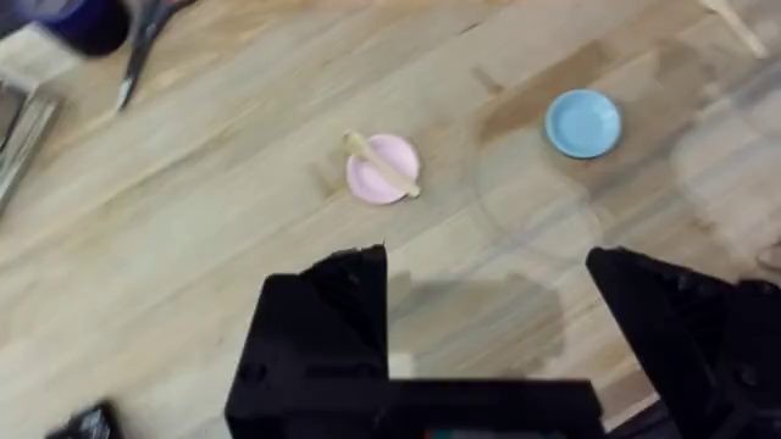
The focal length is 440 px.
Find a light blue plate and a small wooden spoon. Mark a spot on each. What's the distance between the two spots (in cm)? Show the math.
Light blue plate: at (583, 115), depth ≈ 49.8 cm
Small wooden spoon: at (356, 145), depth ≈ 50.8 cm
Gap across the image ≈ 25.7 cm
Depth gap = 50.8 - 49.8 = 1.0 cm
Distance = sqrt(gap across the image^2 + depth gap^2) = sqrt(25.7^2 + 1.0^2) = 25.7 cm
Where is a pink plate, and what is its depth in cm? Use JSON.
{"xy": [372, 189], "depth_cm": 49.7}
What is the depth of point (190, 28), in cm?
55.8
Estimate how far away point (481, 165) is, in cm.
50.0
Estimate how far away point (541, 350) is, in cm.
46.1
